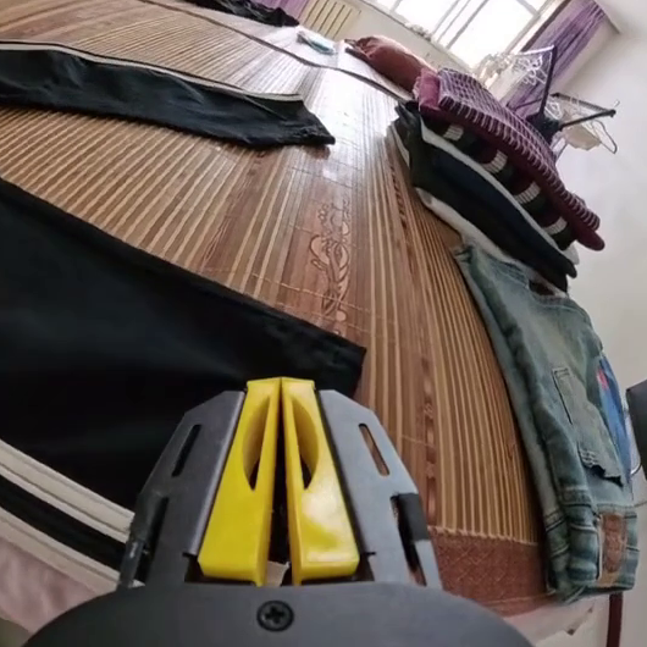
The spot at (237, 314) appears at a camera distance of 24.0 centimeters.
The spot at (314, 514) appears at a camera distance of 6.6 centimeters.
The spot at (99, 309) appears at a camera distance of 19.8 centimeters.
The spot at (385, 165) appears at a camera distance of 53.8 centimeters.
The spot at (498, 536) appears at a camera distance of 24.1 centimeters.
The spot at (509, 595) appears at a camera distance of 21.4 centimeters.
